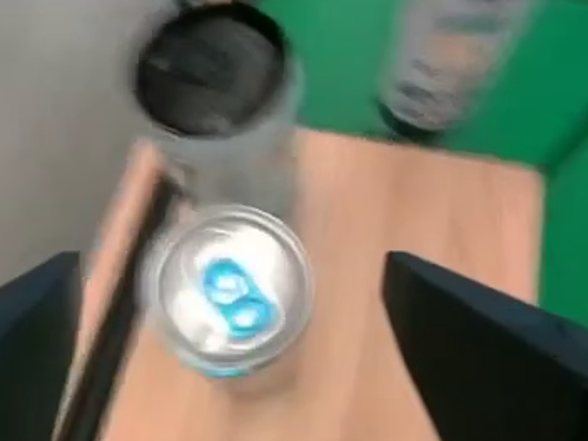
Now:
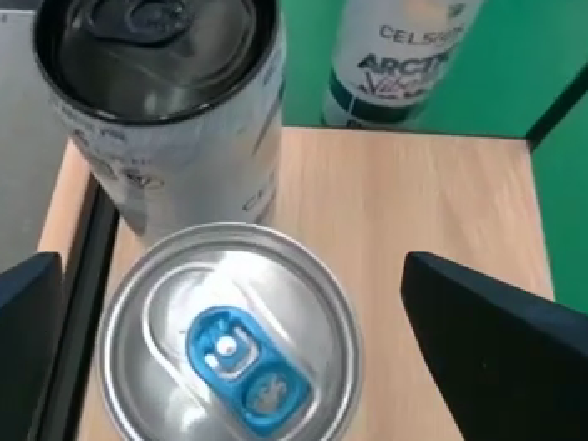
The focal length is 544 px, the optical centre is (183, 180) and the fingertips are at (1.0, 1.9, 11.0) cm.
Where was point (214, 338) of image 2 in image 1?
[221, 277]
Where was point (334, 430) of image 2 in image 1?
[290, 344]
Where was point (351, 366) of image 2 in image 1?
[306, 308]
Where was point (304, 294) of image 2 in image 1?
[283, 259]
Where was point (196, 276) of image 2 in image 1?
[218, 238]
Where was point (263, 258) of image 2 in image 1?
[262, 232]
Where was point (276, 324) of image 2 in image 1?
[260, 275]
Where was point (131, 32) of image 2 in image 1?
[192, 74]
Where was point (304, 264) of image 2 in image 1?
[289, 243]
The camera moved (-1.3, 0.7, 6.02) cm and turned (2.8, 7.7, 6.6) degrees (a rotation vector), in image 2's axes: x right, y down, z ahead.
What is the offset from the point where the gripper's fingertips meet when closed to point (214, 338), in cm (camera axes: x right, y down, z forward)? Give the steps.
Match in image 1: (221, 277)
Lens distortion: small
Corrected for the turn = (221, 277) rotated by (-2.8, -7.7, -6.6) degrees = (160, 304)
Parallax in x = 160 − 214 = -54 px
Pixels from centre = 160 − 183 = -23 px
Depth = (focal length × move right − pixels from centre × move ahead) / parallax = (544 × (-1.3) − (-23) × 6.02) / (-54) = (-707.2 − (-138.46)) / (-54) = -568.74 / (-54) = 10.5 cm
Right of the camera = (x − centre x) × depth / focal length = (214 − 183) × 10.5 / 544 = 0.6 cm
Down from the camera = (y − centre y) × depth / focal length = (338 − 180) × 10.5 / 544 = 3.0 cm
Offset = (right, down, depth) − fingertips = (0.6, 3.0, 10.5) − (1.0, 1.9, 11.0) = (-0.4, 1.1, -0.5) cm
Between the fingers? yes
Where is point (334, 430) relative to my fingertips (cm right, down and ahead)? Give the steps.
Match in image 1: (290, 344)
Lens distortion: small
Corrected for the turn = (290, 344) rotated by (-2.8, -7.7, -6.6) degrees = (236, 361)
Parallax in x = 236 − 334 = -98 px
Pixels from centre = 236 − 183 = 53 px
Depth = (focal length × move right − pixels from centre × move ahead) / parallax = (544 × (-1.3) − 53 × 6.02) / (-98) = (-707.2 − 319.06) / (-98) = -1026.26 / (-98) = 10.5 cm
Right of the camera = (x − centre x) × depth / focal length = (334 − 183) × 10.5 / 544 = 2.9 cm
Down from the camera = (y − centre y) × depth / focal length = (430 − 180) × 10.5 / 544 = 4.8 cm
Offset = (right, down, depth) − fingertips = (2.9, 4.8, 10.5) − (1.0, 1.9, 11.0) = (1.9, 2.9, -0.5) cm
Between the fingers? no
